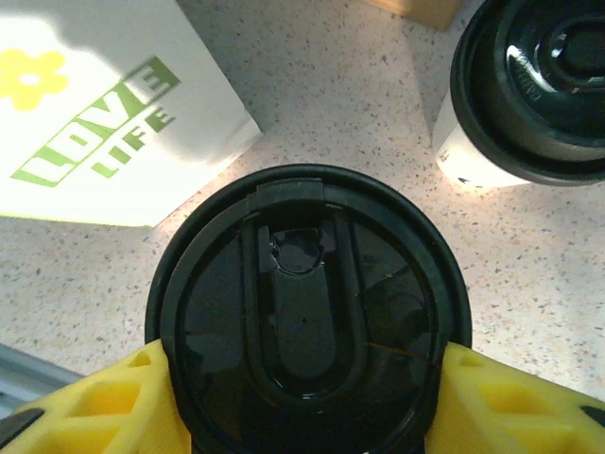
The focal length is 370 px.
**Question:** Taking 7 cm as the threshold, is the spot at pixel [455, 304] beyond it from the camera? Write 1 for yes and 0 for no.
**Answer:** 1

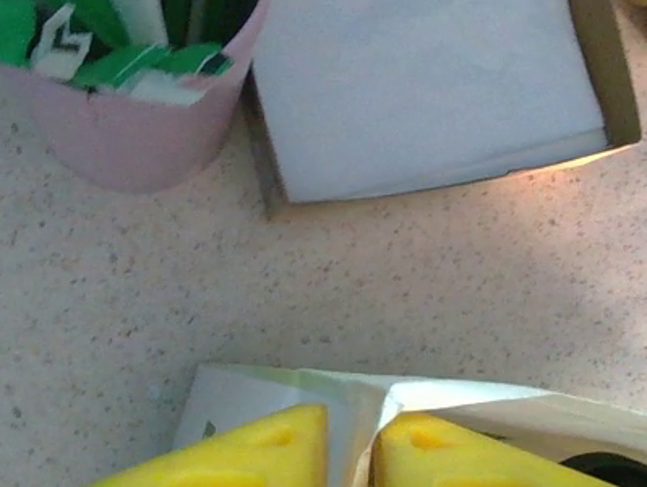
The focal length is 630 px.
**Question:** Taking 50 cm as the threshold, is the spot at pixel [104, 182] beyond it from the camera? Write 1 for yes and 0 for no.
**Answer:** 0

